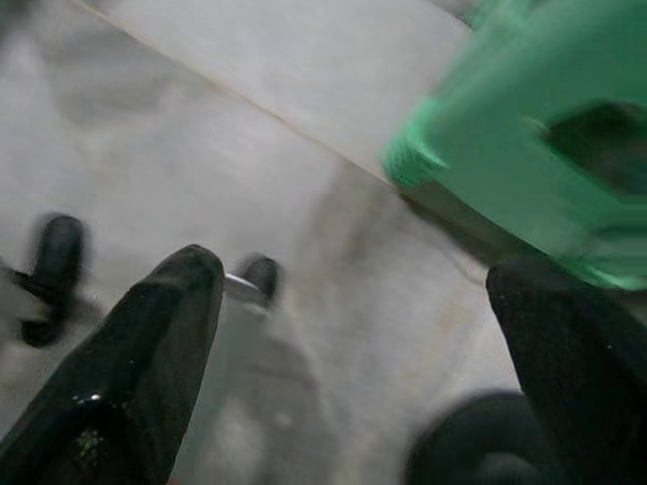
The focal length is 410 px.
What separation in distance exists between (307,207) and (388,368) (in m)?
0.28

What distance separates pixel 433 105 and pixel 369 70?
203 mm

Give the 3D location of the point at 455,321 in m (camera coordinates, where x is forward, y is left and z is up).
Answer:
(0.650, -0.208, -0.134)

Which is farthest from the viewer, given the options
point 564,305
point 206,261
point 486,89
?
point 486,89

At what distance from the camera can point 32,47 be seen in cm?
61.7

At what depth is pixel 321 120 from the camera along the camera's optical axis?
2.112ft

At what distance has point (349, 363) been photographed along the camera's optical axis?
0.64m

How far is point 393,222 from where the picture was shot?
646mm

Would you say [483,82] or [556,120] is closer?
[556,120]

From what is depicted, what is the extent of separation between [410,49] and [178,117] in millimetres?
383

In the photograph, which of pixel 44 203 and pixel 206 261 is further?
pixel 44 203

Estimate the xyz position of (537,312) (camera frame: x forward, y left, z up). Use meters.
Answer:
(0.079, -0.041, -0.014)

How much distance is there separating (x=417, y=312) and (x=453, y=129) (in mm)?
315

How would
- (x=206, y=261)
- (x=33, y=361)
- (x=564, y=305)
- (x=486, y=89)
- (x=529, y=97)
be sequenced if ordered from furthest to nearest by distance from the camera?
1. (x=33, y=361)
2. (x=486, y=89)
3. (x=529, y=97)
4. (x=206, y=261)
5. (x=564, y=305)

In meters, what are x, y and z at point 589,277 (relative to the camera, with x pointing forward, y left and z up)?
(0.533, -0.347, -0.052)

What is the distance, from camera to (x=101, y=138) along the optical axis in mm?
621

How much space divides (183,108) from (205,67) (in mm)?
74

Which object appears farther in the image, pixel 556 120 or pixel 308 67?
pixel 308 67

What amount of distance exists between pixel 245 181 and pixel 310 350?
0.28 metres

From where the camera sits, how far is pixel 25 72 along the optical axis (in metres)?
0.61

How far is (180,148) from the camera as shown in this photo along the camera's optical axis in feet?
2.06

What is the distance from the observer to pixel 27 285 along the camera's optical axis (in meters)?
0.56

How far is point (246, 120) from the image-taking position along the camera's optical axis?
0.64 metres
